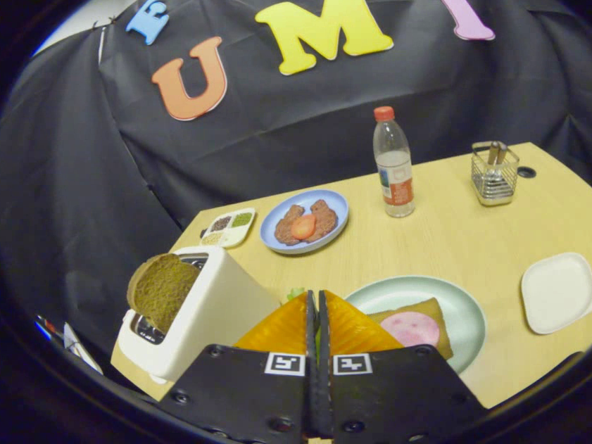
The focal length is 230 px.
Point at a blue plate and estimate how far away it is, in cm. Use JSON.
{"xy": [307, 196], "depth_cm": 58.2}
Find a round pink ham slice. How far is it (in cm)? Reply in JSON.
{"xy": [411, 326], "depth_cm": 20.7}
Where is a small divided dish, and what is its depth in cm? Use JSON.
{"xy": [223, 235], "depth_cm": 54.8}
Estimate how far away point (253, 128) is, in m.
0.706
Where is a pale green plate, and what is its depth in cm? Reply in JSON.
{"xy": [398, 291], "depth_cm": 27.7}
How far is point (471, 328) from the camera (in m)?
0.179
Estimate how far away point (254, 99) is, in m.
0.655
